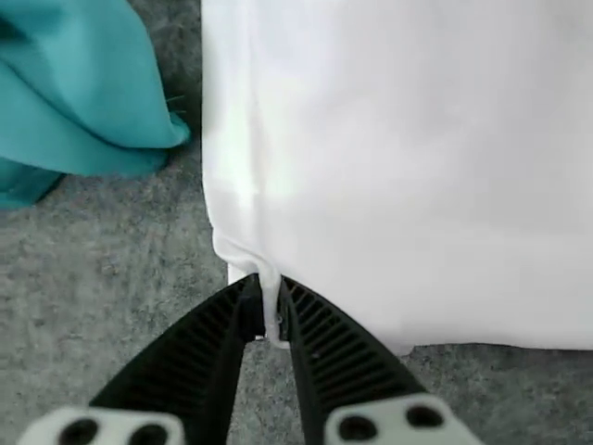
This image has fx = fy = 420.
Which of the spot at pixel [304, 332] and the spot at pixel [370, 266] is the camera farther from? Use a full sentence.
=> Given the spot at pixel [304, 332] and the spot at pixel [370, 266], the farther one from the lens is the spot at pixel [370, 266].
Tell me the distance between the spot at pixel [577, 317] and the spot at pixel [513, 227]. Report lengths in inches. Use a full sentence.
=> The Euclidean distance from the spot at pixel [577, 317] to the spot at pixel [513, 227] measures 1.5 in.
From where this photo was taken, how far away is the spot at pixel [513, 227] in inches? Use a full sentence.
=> The picture puts the spot at pixel [513, 227] at a depth of 5.9 in.
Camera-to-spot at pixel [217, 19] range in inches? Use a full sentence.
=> Along the camera's viewing axis, the spot at pixel [217, 19] is 5.8 in out.
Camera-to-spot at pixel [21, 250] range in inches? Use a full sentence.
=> The distance from the camera to the spot at pixel [21, 250] is 6.6 in.
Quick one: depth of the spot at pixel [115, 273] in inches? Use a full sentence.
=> The spot at pixel [115, 273] appears at a camera distance of 6.5 in.
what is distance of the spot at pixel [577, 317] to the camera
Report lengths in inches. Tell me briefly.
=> The depth of the spot at pixel [577, 317] is 5.8 in.
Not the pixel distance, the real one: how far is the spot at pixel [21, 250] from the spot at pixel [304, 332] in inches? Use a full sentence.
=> The direct distance between the spot at pixel [21, 250] and the spot at pixel [304, 332] works out to 5.0 in.
